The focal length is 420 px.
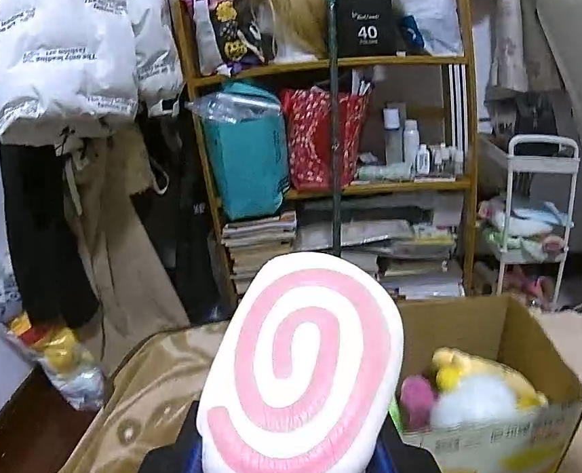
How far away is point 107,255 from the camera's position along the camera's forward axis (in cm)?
97.9

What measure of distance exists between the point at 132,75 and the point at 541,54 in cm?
106.9

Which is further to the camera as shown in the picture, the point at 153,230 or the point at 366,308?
the point at 153,230

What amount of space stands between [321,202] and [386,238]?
7.71 inches

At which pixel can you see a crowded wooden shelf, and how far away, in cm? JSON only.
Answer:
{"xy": [419, 186], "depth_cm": 101.4}

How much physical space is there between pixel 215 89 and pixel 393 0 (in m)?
0.497

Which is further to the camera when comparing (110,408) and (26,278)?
(26,278)

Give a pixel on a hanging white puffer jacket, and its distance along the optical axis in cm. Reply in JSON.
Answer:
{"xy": [71, 39], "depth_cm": 60.8}

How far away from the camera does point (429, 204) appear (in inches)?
43.78

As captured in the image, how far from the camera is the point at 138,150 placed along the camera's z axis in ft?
3.267

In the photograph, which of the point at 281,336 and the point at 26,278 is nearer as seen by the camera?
the point at 281,336

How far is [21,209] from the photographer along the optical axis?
0.796 m

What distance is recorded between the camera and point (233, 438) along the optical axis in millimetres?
92

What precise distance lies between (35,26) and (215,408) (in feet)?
2.503

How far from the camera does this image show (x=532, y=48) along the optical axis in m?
0.980

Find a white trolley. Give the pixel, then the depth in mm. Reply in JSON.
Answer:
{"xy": [539, 216], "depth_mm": 923}

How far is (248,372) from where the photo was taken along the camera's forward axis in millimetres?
103

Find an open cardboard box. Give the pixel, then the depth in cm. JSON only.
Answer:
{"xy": [512, 453], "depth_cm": 21.5}

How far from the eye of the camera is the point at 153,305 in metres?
1.060

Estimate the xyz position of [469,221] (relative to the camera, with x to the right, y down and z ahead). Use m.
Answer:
(0.474, -0.052, 1.053)

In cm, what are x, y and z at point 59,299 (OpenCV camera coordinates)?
(-54.5, 13.1, 87.2)

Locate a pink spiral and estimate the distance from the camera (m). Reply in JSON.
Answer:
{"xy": [302, 379], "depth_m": 0.102}
